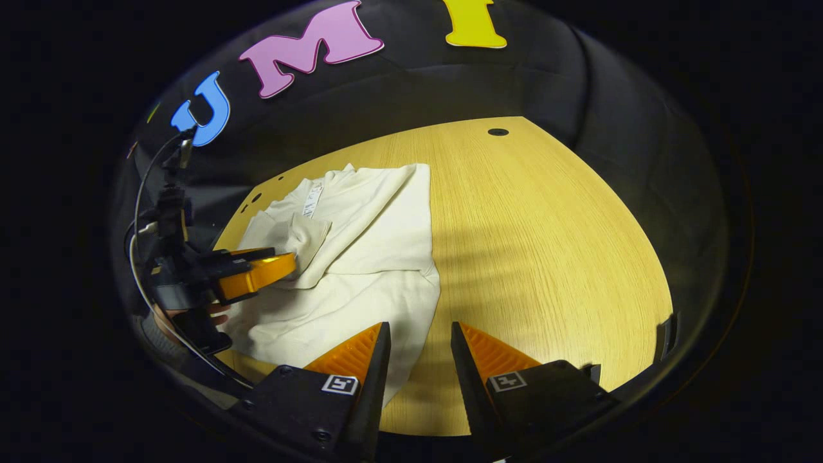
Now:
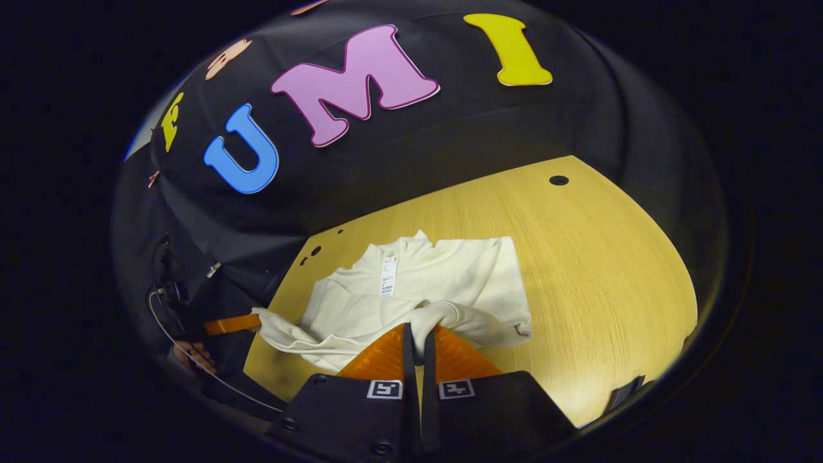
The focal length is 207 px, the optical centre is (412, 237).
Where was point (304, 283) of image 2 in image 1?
[242, 224]
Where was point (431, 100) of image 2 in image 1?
[374, 56]
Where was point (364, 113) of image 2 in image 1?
[309, 68]
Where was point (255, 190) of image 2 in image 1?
[206, 141]
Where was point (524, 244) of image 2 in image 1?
[442, 178]
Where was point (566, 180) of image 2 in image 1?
[505, 132]
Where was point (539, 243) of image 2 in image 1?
[456, 179]
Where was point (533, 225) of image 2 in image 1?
[456, 164]
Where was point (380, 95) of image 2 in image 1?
[327, 53]
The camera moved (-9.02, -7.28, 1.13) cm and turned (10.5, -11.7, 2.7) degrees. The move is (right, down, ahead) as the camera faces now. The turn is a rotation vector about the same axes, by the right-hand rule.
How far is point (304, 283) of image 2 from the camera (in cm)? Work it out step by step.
In image 1: (242, 224)
Lens distortion: too large to triangulate
Estimated depth ~ 59.7 cm
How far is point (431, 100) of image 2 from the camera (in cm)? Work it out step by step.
In image 1: (374, 56)
Lens distortion: too large to triangulate
Estimated depth ~ 39.2 cm
